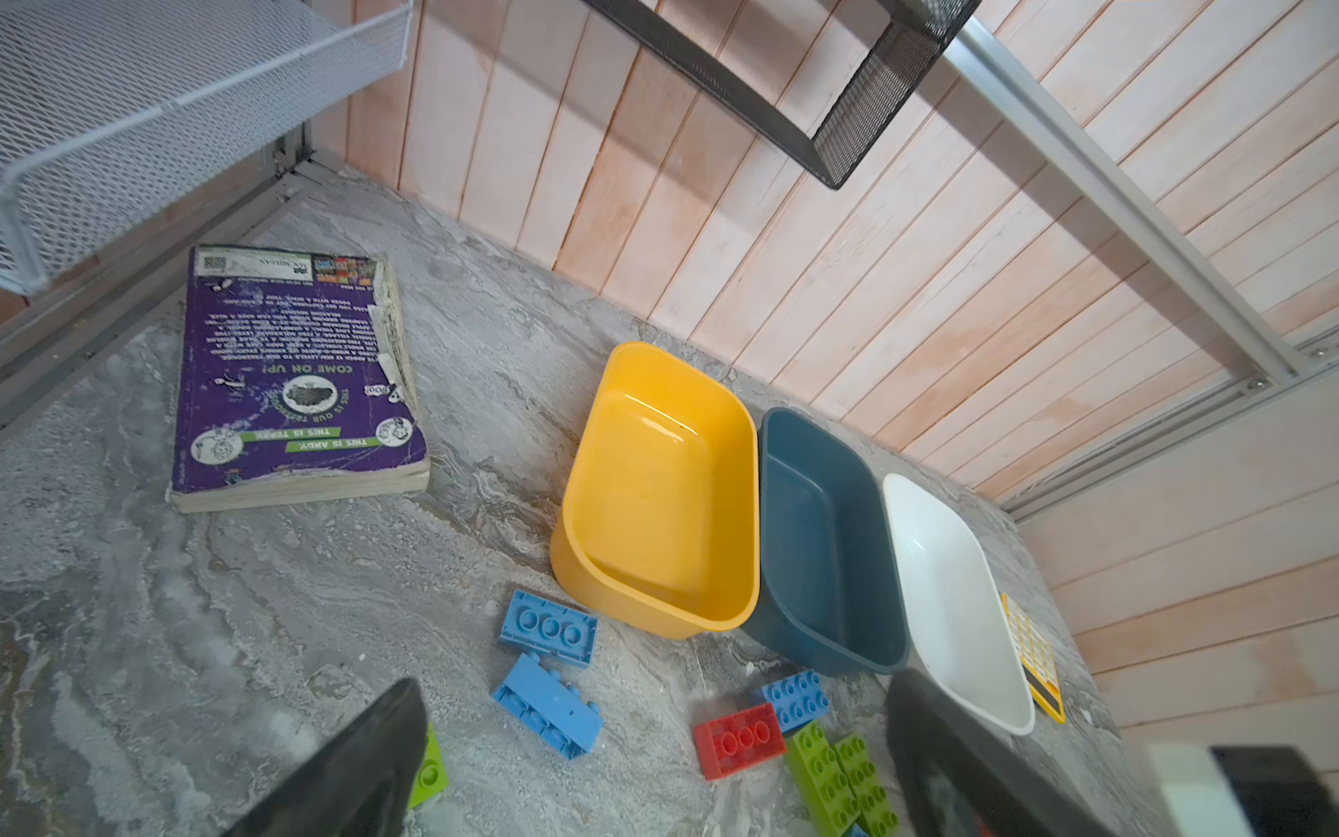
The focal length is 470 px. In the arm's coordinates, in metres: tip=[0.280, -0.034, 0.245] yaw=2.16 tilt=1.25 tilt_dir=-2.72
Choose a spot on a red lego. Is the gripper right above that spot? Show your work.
Red lego: pixel (741, 739)
Going straight down, the gripper lands at: (444, 821)
Offset right in the image ≈ 0.192 m
Offset up in the image ≈ 0.050 m
Image right, in the arm's axes = (cos(yaw), sin(yaw)) = (cos(2.16), sin(2.16)) = (-0.556, 0.831)
Image up, in the arm's axes = (-sin(yaw), cos(yaw)) = (-0.831, -0.556)
Move = offset right × image right + offset up × image up = 0.192 × (-0.556, 0.831) + 0.050 × (-0.831, -0.556) = (-0.148, 0.132) m
New position = tip + move = (0.280, -0.034) + (-0.148, 0.132) = (0.132, 0.098) m
Length of the move = √((-0.148)² + 0.132²) = 0.198 m
Lined up (within 0.02 m)? 0.198 ≥ 0.02, so no
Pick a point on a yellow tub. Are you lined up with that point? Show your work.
Yellow tub: pixel (657, 527)
Going straight down, the gripper lands at: (444, 821)
Offset right in the image ≈ 0.126 m
Offset up in the image ≈ 0.200 m
Image right, in the arm's axes = (cos(yaw), sin(yaw)) = (cos(2.16), sin(2.16)) = (-0.556, 0.831)
Image up, in the arm's axes = (-sin(yaw), cos(yaw)) = (-0.831, -0.556)
Move = offset right × image right + offset up × image up = 0.126 × (-0.556, 0.831) + 0.200 × (-0.831, -0.556) = (-0.236, -0.006) m
New position = tip + move = (0.280, -0.034) + (-0.236, -0.006) = (0.044, -0.040) m
Length of the move = √((-0.236)² + (-0.006)²) = 0.236 m
Lined up (within 0.02 m)? 0.236 ≥ 0.02, so no
